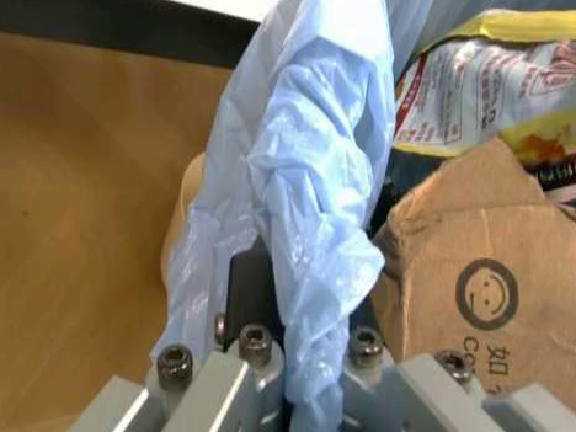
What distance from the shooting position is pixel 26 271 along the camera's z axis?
799 mm

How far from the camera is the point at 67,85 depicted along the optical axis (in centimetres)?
100.8

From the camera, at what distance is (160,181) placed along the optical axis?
105.6 centimetres

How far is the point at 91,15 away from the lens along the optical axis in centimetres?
17.2

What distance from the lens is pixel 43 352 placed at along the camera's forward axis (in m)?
0.764

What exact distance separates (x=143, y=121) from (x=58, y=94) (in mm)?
218

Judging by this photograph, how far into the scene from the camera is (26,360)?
0.742 metres

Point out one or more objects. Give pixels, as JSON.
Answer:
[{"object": "yellow-white packet", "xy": [502, 80]}, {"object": "blue bag", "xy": [307, 191]}, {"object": "torn brown cardboard box", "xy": [502, 288]}]

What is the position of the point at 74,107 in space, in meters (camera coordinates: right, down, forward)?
(-0.554, -0.211, 0.997)

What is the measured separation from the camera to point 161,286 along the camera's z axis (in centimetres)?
95.0

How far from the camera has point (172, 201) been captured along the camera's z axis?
1053 millimetres

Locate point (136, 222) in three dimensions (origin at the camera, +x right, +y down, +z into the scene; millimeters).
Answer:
(-384, 12, 976)

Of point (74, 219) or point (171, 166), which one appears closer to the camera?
point (74, 219)

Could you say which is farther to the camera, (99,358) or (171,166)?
(171,166)

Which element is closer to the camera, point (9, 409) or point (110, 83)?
point (9, 409)

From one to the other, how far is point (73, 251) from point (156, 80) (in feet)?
1.595

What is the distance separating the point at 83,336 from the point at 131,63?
0.624 m

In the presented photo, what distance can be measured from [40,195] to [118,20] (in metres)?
0.847
